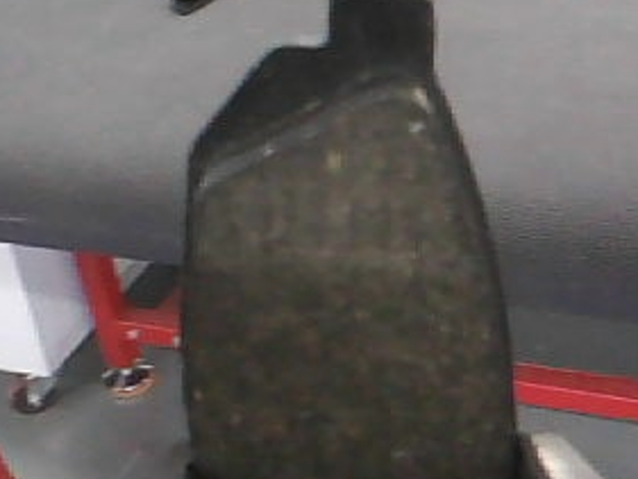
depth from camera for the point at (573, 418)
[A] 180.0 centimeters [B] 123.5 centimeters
A

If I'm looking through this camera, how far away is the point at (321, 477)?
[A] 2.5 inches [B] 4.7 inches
B

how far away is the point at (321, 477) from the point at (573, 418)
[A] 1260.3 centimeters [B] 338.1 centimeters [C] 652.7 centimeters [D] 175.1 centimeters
D

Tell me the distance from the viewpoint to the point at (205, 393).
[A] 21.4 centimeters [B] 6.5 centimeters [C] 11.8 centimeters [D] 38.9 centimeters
C

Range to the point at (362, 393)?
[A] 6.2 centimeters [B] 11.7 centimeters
B

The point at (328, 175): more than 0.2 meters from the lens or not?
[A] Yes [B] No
B

